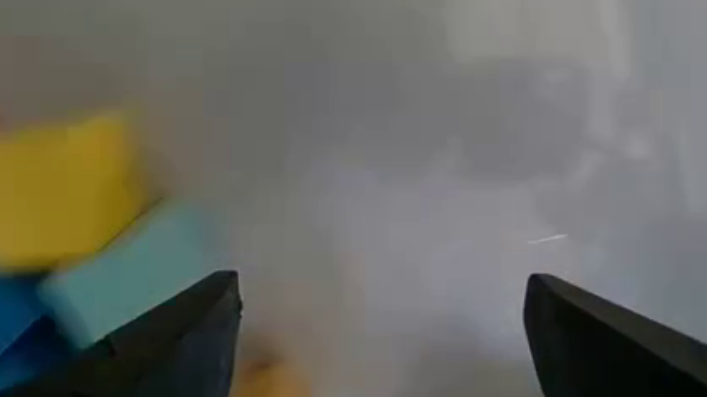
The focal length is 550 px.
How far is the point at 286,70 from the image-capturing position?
144 millimetres

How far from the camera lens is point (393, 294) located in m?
0.164

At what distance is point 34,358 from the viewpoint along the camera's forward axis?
142mm

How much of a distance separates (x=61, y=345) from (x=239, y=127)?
0.249 feet

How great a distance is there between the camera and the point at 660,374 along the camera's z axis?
73mm

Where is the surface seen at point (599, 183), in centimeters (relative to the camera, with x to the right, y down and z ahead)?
(6.5, -0.4, 14.9)

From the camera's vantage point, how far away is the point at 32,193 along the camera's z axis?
0.125m

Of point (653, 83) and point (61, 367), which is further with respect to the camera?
point (653, 83)

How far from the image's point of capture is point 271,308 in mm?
168

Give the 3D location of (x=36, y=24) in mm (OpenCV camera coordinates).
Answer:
(-85, -47, 144)

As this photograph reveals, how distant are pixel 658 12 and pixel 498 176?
0.054m

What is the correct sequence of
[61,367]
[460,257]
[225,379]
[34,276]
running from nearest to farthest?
1. [61,367]
2. [225,379]
3. [34,276]
4. [460,257]

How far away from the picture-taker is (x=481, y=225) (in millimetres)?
155

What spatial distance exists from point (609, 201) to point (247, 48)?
0.105m

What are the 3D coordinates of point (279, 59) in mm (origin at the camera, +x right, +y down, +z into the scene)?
(-19, -36, 144)

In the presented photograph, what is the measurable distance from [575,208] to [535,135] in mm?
24

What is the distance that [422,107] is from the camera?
0.145m

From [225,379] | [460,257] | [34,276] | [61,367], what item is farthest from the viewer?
[460,257]

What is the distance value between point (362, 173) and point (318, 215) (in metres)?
0.018

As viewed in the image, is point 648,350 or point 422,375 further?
point 422,375

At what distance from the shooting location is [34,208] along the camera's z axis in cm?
12.6

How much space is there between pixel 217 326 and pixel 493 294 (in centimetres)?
9.7

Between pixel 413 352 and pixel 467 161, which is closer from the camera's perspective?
pixel 467 161
